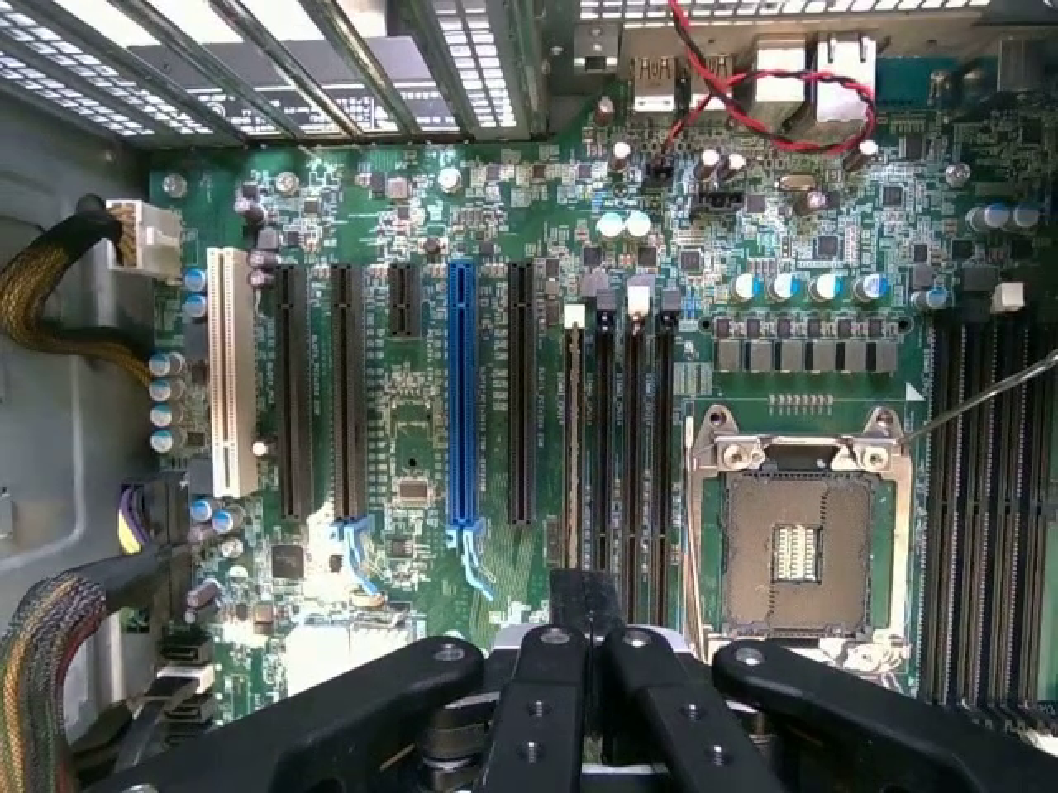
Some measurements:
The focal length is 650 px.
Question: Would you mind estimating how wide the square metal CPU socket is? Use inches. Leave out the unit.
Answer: 1.9

